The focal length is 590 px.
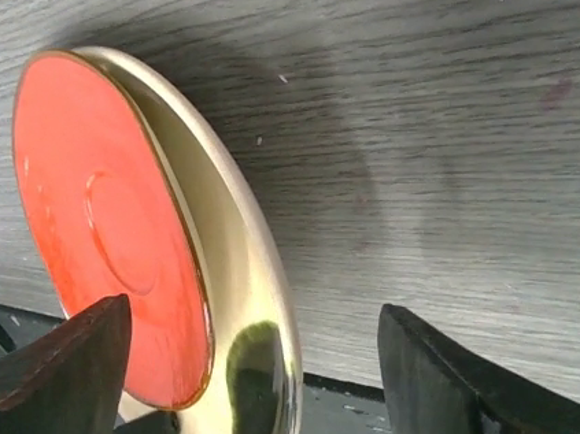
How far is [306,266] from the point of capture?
19.7cm

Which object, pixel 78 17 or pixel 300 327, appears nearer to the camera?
pixel 78 17

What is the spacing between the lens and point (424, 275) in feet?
0.566

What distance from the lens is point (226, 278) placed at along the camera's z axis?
14.9 centimetres

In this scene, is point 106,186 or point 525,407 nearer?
point 525,407

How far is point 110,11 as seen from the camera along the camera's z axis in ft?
0.558

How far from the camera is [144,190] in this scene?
0.152 metres

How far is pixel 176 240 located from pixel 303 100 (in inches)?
1.92

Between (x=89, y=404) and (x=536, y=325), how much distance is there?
0.387 ft

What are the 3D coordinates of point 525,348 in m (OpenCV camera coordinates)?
(0.067, 0.038, 0.170)

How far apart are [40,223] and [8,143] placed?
61 millimetres

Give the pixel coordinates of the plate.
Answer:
(111, 226)

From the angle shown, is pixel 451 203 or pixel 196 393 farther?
pixel 196 393

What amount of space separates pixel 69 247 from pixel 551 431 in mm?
170

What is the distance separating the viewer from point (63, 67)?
0.512ft

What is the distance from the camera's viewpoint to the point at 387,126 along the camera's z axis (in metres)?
0.147

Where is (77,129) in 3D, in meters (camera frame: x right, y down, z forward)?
(-0.060, -0.024, 0.164)

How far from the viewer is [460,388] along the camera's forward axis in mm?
90
